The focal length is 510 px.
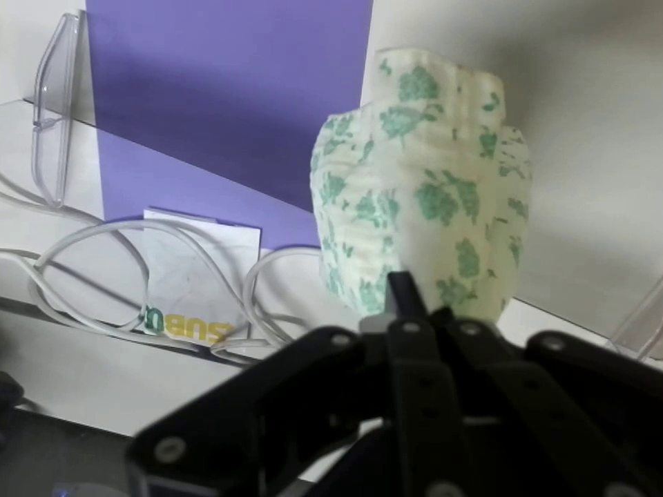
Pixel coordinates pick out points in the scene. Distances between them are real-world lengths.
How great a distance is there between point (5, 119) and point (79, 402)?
1.199 feet

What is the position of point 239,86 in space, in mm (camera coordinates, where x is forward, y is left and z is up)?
(472, 86, 151)

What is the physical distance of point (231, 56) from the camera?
0.462 meters

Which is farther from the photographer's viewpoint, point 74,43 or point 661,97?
point 74,43

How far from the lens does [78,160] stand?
20.48 inches

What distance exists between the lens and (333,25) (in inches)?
17.37

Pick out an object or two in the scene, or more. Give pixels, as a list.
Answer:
- cloth (429, 186)

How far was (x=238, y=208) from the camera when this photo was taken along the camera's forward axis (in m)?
0.521

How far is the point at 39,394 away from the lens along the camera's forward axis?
0.661m

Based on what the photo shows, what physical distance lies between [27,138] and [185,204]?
0.175 meters

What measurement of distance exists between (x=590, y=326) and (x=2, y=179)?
648mm

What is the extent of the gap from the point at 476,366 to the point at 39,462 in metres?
0.707

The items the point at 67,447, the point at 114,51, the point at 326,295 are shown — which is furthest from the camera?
the point at 67,447

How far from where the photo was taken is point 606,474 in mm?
73

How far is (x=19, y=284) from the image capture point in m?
0.593

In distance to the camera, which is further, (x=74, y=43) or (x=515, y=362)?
(x=74, y=43)

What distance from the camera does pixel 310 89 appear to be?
1.528 feet

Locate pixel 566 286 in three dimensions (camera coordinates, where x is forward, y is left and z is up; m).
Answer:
(0.524, -0.241, -0.039)
